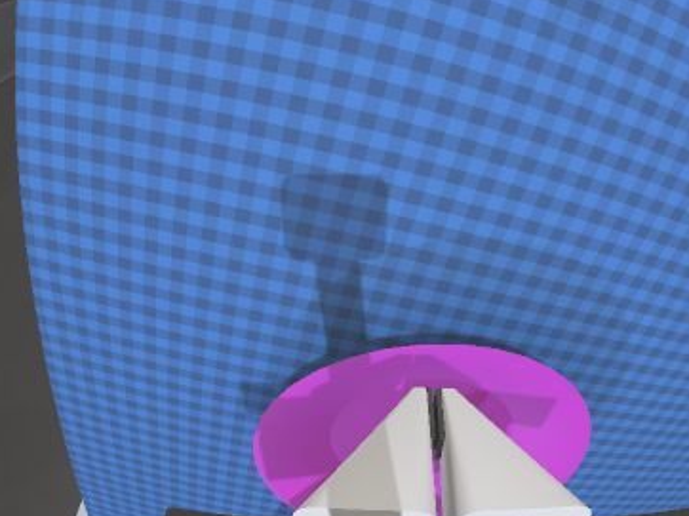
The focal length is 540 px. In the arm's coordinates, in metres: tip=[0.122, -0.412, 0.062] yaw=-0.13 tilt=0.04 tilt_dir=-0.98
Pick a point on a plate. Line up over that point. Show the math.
Plate: pixel (379, 379)
Going straight down, the gripper lands at: (419, 283)
Gap right in the image ≈ -0.013 m
Gap up in the image ≈ -0.042 m
Image right, in the arm's axes = (cos(yaw), sin(yaw)) = (cos(-0.13), sin(-0.13)) = (0.992, -0.130)
Image up, in the arm's axes = (-sin(yaw), cos(yaw)) = (0.130, 0.992)
Move = gap right × image right + gap up × image up = -0.013 × (0.992, -0.130) + (-0.042) × (0.130, 0.992) = (-0.018, -0.040) m
Target = tip + move = (0.122, -0.412) + (-0.018, -0.040) = (0.104, -0.452) m
Length of the move = √((-0.018)² + (-0.040)²) = 0.044 m
Lined up before the move (within 0.02 m)? 0.044 ≥ 0.02, so no
